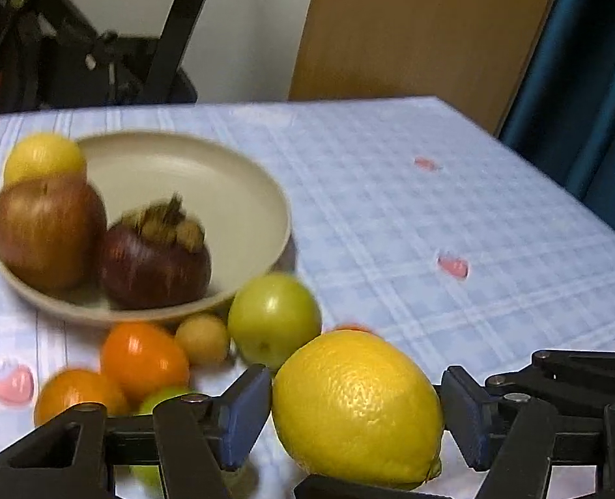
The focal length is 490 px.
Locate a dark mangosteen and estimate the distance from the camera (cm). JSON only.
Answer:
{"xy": [155, 264], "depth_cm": 21.5}

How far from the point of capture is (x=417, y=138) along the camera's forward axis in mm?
511

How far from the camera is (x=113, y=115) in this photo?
43.2 centimetres

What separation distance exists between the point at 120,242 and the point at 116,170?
143mm

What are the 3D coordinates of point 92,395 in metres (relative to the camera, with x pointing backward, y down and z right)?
(-0.165, 0.054, -0.082)

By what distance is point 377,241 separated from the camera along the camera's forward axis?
0.345 metres

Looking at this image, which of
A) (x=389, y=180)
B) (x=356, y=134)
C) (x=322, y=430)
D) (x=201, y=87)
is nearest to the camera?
(x=322, y=430)

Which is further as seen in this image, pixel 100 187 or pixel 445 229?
pixel 445 229

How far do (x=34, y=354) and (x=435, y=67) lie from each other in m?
0.596

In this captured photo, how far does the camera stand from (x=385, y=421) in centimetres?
12.7

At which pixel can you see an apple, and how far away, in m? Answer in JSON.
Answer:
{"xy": [47, 231], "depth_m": 0.211}

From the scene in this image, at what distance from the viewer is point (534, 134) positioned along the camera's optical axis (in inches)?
25.69

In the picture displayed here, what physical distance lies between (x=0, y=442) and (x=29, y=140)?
176 millimetres

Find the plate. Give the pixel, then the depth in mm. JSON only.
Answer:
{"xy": [233, 173], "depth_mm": 349}

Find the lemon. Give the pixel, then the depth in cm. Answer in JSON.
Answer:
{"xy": [357, 407], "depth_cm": 13.0}

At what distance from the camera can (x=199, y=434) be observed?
3.39 inches

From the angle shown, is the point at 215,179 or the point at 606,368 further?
the point at 215,179

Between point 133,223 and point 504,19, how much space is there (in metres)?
0.571

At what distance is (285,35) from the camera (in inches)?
47.01

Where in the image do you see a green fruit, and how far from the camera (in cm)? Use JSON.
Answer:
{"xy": [275, 319], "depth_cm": 22.0}

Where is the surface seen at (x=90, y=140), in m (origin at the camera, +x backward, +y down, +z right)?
(-0.331, -0.081, -0.163)

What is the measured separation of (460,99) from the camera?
25.42 inches
